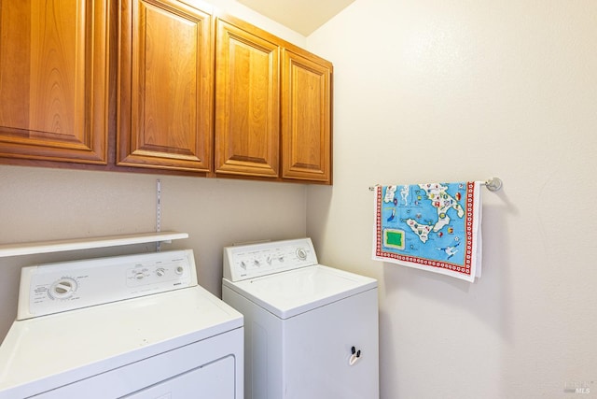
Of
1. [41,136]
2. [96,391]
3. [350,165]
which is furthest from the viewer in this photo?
[350,165]

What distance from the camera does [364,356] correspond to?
1.37m

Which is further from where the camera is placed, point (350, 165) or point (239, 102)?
point (350, 165)

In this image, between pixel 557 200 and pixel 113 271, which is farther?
pixel 113 271

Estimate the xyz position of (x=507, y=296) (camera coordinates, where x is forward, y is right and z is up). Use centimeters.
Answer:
(110, 86, -40)

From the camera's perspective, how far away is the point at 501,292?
3.67ft

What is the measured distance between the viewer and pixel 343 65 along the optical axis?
175cm

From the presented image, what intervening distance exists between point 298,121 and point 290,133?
0.11m

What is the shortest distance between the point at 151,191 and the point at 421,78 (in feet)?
5.01

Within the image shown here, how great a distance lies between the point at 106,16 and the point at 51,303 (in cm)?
113

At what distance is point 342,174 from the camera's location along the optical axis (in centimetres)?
177

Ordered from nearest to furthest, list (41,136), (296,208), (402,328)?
1. (41,136)
2. (402,328)
3. (296,208)

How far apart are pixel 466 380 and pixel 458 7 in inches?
67.1

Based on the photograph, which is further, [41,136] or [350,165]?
[350,165]

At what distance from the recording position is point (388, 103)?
150 cm

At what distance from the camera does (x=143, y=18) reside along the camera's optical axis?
3.60 feet

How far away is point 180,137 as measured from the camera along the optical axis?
119 centimetres

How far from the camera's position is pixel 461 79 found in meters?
1.23

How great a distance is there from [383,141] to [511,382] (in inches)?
48.2

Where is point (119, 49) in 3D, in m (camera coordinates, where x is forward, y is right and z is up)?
(1.04, -0.70, 0.58)

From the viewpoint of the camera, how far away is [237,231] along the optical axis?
172 cm

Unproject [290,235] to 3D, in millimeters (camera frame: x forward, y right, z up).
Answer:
(2000, -59, -273)

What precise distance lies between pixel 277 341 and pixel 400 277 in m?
0.76
